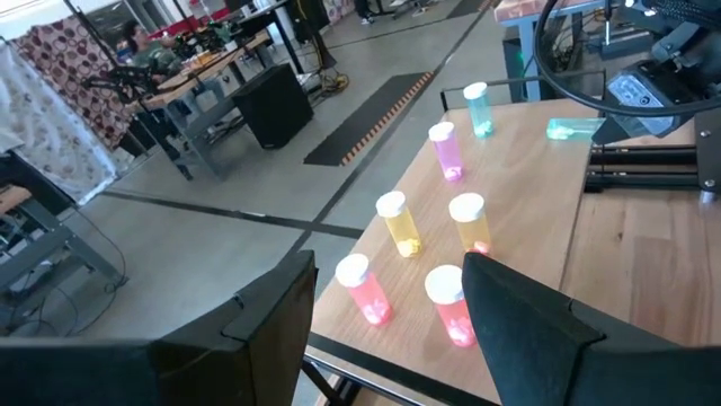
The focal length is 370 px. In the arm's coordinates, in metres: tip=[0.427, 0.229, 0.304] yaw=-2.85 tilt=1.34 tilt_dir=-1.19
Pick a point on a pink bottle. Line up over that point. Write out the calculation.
Pink bottle: at (356, 277)
Spot straight below the gripper: below the picture
Offset right in the picture ≈ -0.056 m
Offset up in the picture ≈ 0.111 m
Picture right, in the arm's axes = (cos(yaw), sin(yaw)) = (cos(-2.85), sin(-2.85)) = (-0.958, -0.287)
Picture up, in the arm's axes = (-sin(yaw), cos(yaw)) = (0.287, -0.958)
Move = offset right · picture right + offset up · picture up = -0.056 · (-0.958, -0.287) + 0.111 · (0.287, -0.958) = (0.086, -0.090) m
New position = tip + move = (0.427, 0.229) + (0.086, -0.090) = (0.513, 0.139) m
Distance to move = √(0.086² + (-0.090)²) = 0.124 m
Lined up before moving (within 0.02 m)? 0.124 ≥ 0.02, so no
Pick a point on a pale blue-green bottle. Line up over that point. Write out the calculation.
Pale blue-green bottle: at (477, 90)
Spot straight below the gripper: below the picture
Offset right in the picture ≈ 0.097 m
Offset up in the picture ≈ 0.346 m
Picture right, in the arm's axes = (cos(yaw), sin(yaw)) = (cos(-2.85), sin(-2.85)) = (-0.958, -0.287)
Picture up, in the arm's axes = (-sin(yaw), cos(yaw)) = (0.287, -0.958)
Move = offset right · picture right + offset up · picture up = 0.097 · (-0.958, -0.287) + 0.346 · (0.287, -0.958) = (0.006, -0.359) m
New position = tip + move = (0.427, 0.229) + (0.006, -0.359) = (0.433, -0.130) m
Distance to move = √(0.006² + (-0.359)²) = 0.359 m
Lined up before moving (within 0.02 m)? 0.359 ≥ 0.02, so no
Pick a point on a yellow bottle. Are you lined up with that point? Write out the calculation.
Yellow bottle: at (391, 208)
Spot straight below the gripper: below the picture
Offset right in the picture ≈ -0.024 m
Offset up in the picture ≈ 0.178 m
Picture right, in the arm's axes = (cos(yaw), sin(yaw)) = (cos(-2.85), sin(-2.85)) = (-0.958, -0.287)
Picture up, in the arm's axes = (-sin(yaw), cos(yaw)) = (0.287, -0.958)
Move = offset right · picture right + offset up · picture up = -0.024 · (-0.958, -0.287) + 0.178 · (0.287, -0.958) = (0.074, -0.164) m
New position = tip + move = (0.427, 0.229) + (0.074, -0.164) = (0.501, 0.065) m
Distance to move = √(0.074² + (-0.164)²) = 0.180 m
Lined up (within 0.02 m)? 0.180 ≥ 0.02, so no
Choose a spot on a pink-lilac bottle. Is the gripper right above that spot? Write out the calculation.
Pink-lilac bottle: at (442, 133)
Spot straight below the gripper: below the picture
Offset right in the picture ≈ 0.040 m
Offset up in the picture ≈ 0.278 m
Picture right, in the arm's axes = (cos(yaw), sin(yaw)) = (cos(-2.85), sin(-2.85)) = (-0.958, -0.287)
Picture up, in the arm's axes = (-sin(yaw), cos(yaw)) = (0.287, -0.958)
Move = offset right · picture right + offset up · picture up = 0.040 · (-0.958, -0.287) + 0.278 · (0.287, -0.958) = (0.041, -0.278) m
New position = tip + move = (0.427, 0.229) + (0.041, -0.278) = (0.468, -0.049) m
Distance to move = √(0.041² + (-0.278)²) = 0.281 m
Lined up (within 0.02 m)? 0.281 ≥ 0.02, so no
